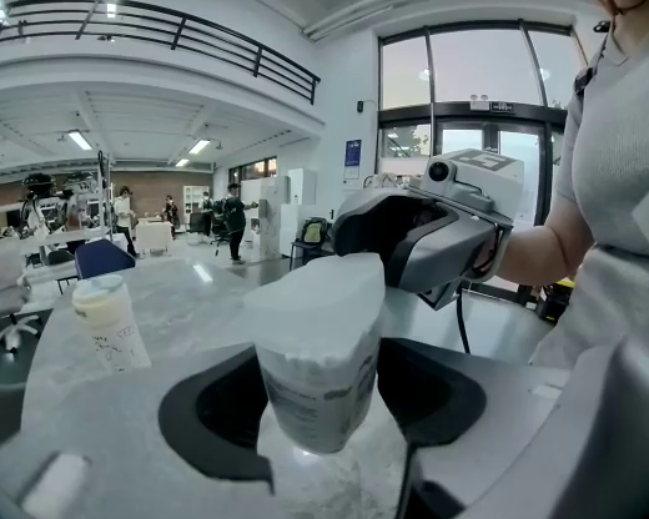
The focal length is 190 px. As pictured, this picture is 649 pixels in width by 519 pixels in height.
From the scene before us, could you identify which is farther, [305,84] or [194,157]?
[194,157]

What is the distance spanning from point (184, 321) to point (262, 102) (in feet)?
9.82

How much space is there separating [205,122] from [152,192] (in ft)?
9.67

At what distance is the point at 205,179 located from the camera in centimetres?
470.8

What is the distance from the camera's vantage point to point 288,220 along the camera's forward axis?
332.7 cm

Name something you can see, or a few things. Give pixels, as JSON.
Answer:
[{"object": "cotton swab container", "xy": [315, 391]}]

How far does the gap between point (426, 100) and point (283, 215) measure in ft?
10.10

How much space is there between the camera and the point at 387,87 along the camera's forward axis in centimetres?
240.3

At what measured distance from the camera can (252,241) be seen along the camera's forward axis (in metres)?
4.49

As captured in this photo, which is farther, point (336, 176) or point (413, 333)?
point (336, 176)

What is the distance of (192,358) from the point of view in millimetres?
297

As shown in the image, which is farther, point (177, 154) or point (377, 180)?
point (177, 154)

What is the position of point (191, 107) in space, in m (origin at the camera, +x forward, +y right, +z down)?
(2.069, -2.092, -2.365)

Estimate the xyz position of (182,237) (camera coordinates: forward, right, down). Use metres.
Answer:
(4.402, -3.853, -0.560)

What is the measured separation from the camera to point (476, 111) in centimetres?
172.4

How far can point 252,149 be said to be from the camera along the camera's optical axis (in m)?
4.16

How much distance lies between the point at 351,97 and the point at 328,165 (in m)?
1.26

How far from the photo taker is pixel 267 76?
2124 millimetres
